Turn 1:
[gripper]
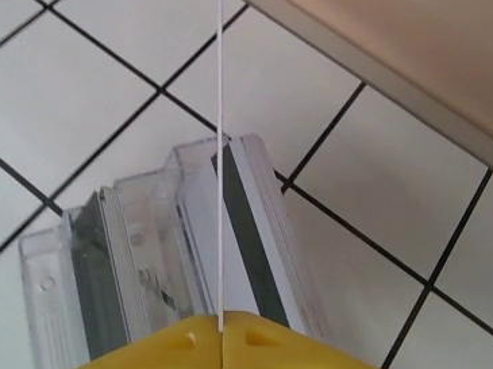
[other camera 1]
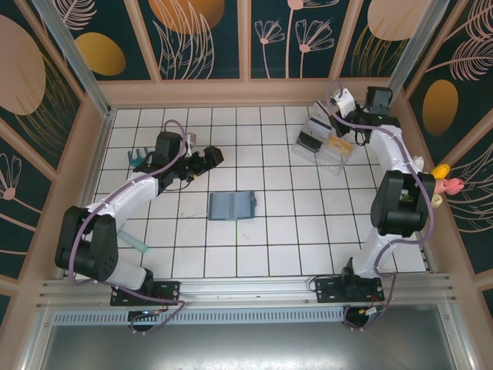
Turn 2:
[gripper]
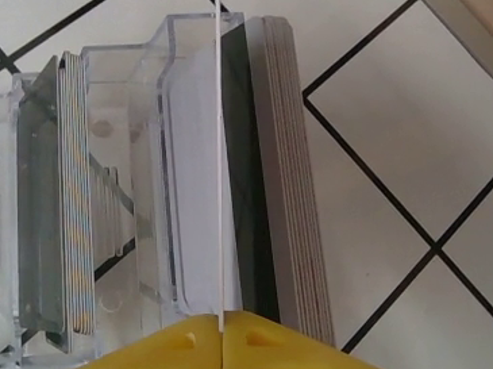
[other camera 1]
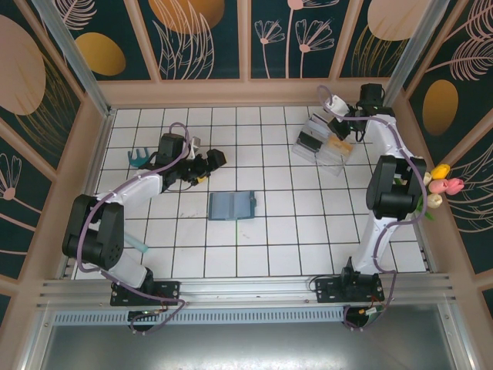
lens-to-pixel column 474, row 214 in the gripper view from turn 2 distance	28.1 cm.
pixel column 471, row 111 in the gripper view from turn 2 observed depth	29.3 cm.
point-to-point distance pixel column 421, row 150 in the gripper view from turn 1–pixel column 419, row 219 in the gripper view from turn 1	4.8 cm.
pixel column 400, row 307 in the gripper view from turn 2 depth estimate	26.1 cm.
